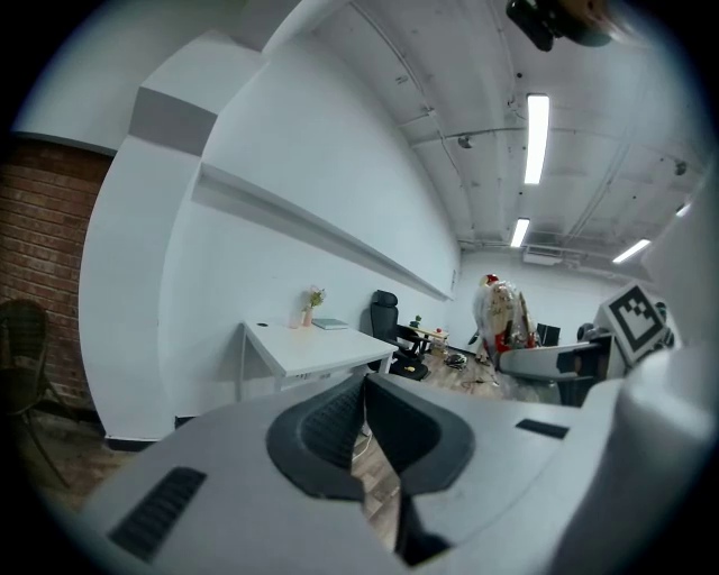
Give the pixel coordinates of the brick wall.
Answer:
[45,271]

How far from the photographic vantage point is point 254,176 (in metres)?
0.70

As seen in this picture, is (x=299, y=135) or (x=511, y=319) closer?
(x=511, y=319)

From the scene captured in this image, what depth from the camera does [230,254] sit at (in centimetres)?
81.6

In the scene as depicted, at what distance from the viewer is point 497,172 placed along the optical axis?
2.04 m

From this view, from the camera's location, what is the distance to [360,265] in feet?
5.45

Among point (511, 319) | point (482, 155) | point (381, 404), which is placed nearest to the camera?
point (381, 404)

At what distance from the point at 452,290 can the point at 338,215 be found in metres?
4.18

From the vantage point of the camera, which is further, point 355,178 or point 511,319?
point 355,178

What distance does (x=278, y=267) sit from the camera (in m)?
1.05

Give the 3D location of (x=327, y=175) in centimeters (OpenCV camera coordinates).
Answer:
(-23.2, -77.7, 104.4)

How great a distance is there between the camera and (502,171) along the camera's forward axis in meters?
1.96

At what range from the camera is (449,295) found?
4.24 meters

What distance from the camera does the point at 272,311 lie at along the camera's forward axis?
3.439 ft

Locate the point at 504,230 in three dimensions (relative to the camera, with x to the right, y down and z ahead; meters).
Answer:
(3.688, -1.451, 3.460)

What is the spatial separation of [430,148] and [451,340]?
4655 mm

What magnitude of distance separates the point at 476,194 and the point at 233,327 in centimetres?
415.2

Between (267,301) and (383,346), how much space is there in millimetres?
810
